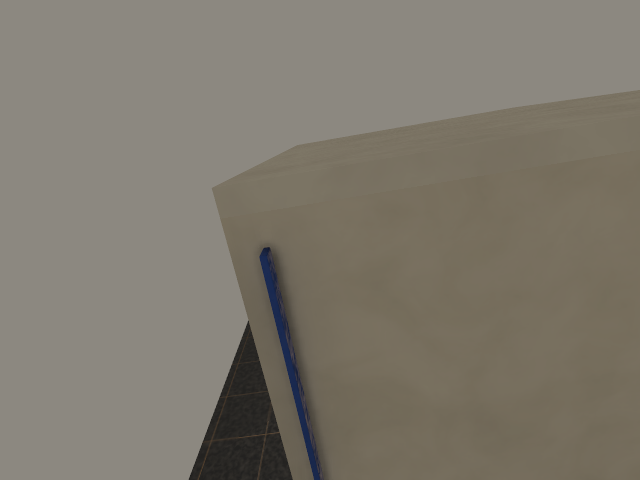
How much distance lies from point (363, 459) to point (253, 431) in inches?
97.96

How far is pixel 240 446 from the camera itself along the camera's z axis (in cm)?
322.0

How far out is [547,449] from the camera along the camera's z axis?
1.33 m

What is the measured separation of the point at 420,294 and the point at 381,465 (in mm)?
847

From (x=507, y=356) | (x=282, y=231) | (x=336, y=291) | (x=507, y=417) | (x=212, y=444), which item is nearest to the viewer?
(x=282, y=231)

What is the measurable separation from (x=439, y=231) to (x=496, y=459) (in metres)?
1.11

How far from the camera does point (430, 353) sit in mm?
1166

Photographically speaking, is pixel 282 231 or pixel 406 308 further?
pixel 406 308

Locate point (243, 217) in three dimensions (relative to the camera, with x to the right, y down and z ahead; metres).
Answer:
(-0.245, -0.072, 0.991)

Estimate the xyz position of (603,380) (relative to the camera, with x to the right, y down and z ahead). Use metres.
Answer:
(1.112, 0.551, 1.212)

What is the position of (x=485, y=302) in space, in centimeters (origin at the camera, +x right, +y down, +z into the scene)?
(58.7, 22.2, 109.7)

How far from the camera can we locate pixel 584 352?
3.834 feet

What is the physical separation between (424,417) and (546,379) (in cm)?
49.6

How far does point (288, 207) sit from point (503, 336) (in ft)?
3.01

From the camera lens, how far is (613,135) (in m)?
0.92

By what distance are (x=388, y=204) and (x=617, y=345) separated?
1048 mm

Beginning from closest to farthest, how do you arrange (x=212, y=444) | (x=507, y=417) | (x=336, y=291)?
(x=336, y=291)
(x=507, y=417)
(x=212, y=444)

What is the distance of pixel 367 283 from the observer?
42.11 inches

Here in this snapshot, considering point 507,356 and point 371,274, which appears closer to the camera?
point 371,274

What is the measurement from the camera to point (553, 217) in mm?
997

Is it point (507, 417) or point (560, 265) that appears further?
point (507, 417)

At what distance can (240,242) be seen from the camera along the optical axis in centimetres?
101.8

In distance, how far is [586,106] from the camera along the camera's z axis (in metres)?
1.78
